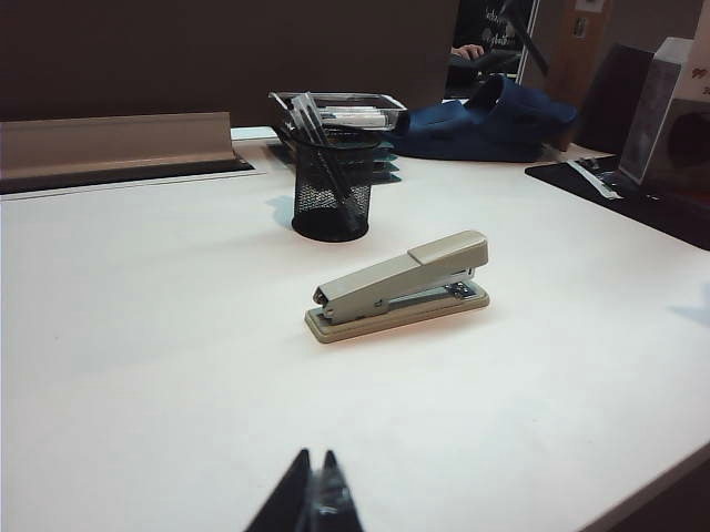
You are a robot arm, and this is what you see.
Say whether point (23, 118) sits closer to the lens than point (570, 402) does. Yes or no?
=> No
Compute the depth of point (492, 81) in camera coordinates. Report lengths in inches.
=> 31.5
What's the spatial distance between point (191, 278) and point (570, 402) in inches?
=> 12.3
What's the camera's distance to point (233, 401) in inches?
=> 12.3
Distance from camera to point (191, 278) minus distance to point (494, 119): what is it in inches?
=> -13.3
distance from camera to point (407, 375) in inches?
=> 13.6
